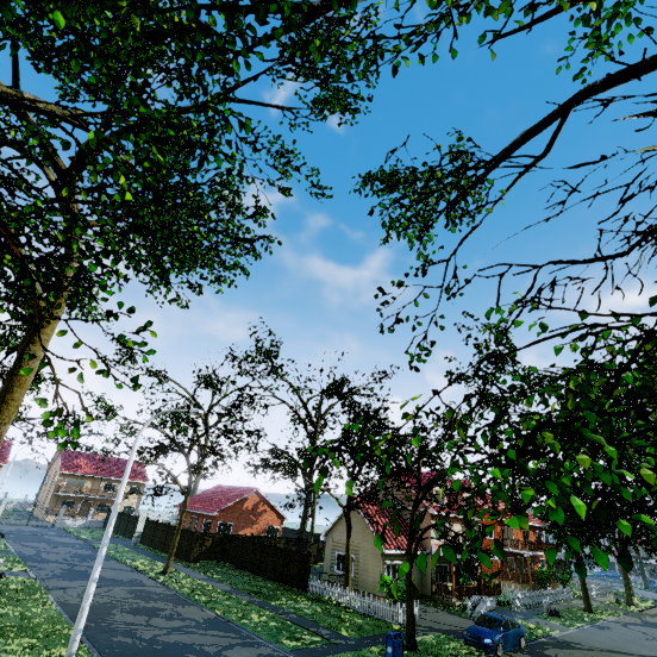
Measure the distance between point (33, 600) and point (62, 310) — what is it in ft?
47.8

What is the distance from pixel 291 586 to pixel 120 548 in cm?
2044

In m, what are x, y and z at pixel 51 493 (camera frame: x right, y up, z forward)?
(-41.54, -24.74, 56.91)

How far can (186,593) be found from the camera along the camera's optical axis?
78.4ft

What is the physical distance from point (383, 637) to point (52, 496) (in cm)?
5789

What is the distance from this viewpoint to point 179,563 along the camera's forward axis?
32.7m

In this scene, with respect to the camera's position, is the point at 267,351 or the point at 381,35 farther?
the point at 267,351

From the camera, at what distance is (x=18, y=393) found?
1558cm

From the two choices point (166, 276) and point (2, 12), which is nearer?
point (2, 12)

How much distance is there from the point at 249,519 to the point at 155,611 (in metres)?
28.8

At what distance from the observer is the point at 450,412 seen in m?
4.87

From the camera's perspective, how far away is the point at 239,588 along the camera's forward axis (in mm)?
26241

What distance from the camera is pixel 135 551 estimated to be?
36.2 m

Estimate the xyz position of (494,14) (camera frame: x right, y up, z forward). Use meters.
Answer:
(2.18, 4.12, 5.00)

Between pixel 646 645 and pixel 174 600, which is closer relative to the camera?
pixel 174 600

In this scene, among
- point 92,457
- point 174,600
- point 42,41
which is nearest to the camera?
point 42,41

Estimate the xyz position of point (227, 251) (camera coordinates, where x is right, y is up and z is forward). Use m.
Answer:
(-7.33, 5.58, 27.62)

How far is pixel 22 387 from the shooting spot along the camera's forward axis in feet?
51.5

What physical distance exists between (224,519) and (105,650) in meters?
32.5

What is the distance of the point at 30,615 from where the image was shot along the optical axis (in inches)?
649

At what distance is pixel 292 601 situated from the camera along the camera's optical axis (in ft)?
79.6

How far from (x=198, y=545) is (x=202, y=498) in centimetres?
1767

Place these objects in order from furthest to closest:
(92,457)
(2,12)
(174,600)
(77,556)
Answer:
(92,457) > (77,556) > (174,600) > (2,12)
